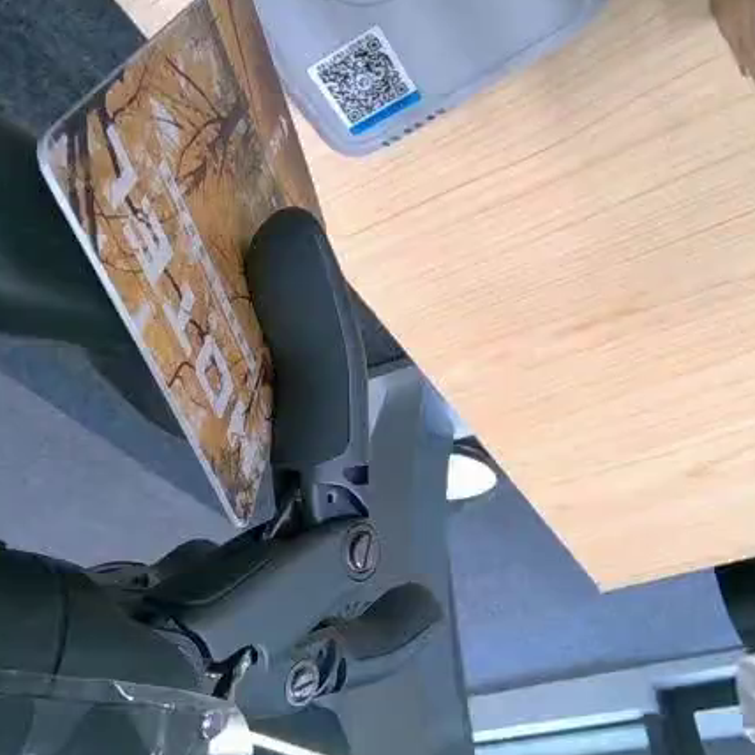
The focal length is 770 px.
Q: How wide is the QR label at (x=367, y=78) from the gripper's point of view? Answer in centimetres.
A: roughly 2.1 cm
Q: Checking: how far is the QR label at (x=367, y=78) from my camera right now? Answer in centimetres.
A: roughly 20.8 cm
